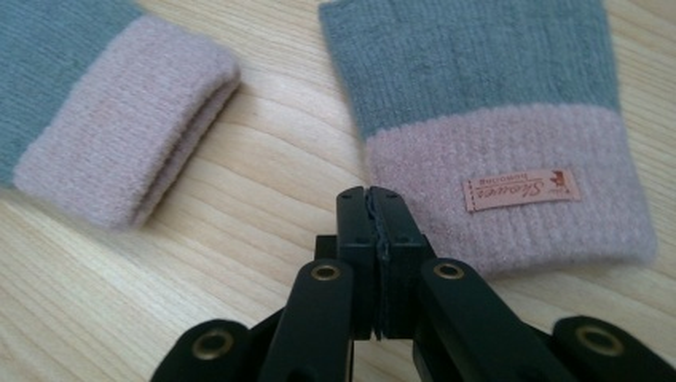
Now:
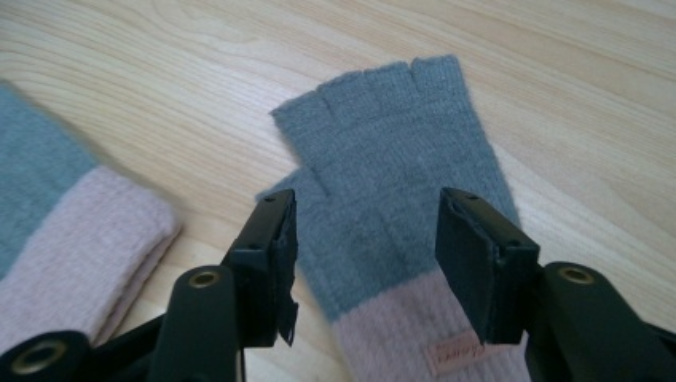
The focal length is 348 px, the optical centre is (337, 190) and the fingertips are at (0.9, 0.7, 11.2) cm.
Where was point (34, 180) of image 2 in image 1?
[76, 33]
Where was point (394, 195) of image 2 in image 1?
[474, 29]
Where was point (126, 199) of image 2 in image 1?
[181, 42]
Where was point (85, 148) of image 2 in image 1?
[130, 1]
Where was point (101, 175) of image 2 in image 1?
[151, 21]
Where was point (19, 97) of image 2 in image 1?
out of view
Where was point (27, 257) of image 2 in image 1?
[74, 102]
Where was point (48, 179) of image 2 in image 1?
[92, 30]
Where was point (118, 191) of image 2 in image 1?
[172, 35]
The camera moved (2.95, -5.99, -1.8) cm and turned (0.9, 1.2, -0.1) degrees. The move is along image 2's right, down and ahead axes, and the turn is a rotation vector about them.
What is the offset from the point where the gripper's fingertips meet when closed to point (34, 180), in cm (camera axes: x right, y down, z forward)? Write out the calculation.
In image 1: (76, 33)
Lens distortion: small
Corrected for the turn = (76, 33) rotated by (-0.9, -1.2, 0.1) degrees = (67, 37)
Disparity in y = 37 − 180 = -143 px
Pixels from centre = 37 − 190 = -153 px
Depth = (focal length × move down − pixels from centre × move ahead) / disparity = (348 × (-5.99) − (-153) × (-1.8)) / (-143) = (-2084.52 − 275.4) / (-143) = -2359.92 / (-143) = 16.5 cm
Right of the camera = (x − centre x) × depth / focal length = (34 − 337) × 16.5 / 348 = -14.4 cm
Down from the camera = (y − centre y) × depth / focal length = (180 − 190) × 16.5 / 348 = -0.5 cm
Offset = (right, down, depth) − fingertips = (-14.4, -0.5, 16.5) − (0.9, 0.7, 11.2) = (-15.3, -1.2, 5.3) cm
Would closing now pinch that exact spot? no
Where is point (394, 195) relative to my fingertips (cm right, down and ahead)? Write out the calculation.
In image 1: (474, 29)
Lens distortion: small
Corrected for the turn = (474, 29) rotated by (-0.9, -1.2, 0.1) degrees = (465, 37)
Disparity in y = 37 − 195 = -158 px
Pixels from centre = 37 − 190 = -153 px
Depth = (focal length × move down − pixels from centre × move ahead) / disparity = (348 × (-5.99) − (-153) × (-1.8)) / (-158) = (-2084.52 − 275.4) / (-158) = -2359.92 / (-158) = 14.9 cm
Right of the camera = (x − centre x) × depth / focal length = (394 − 337) × 14.9 / 348 = 2.4 cm
Down from the camera = (y − centre y) × depth / focal length = (195 − 190) × 14.9 / 348 = 0.2 cm
Offset = (right, down, depth) − fingertips = (2.4, 0.2, 14.9) − (0.9, 0.7, 11.2) = (1.5, -0.5, 3.7) cm
Would closing now pinch that exact spot? no
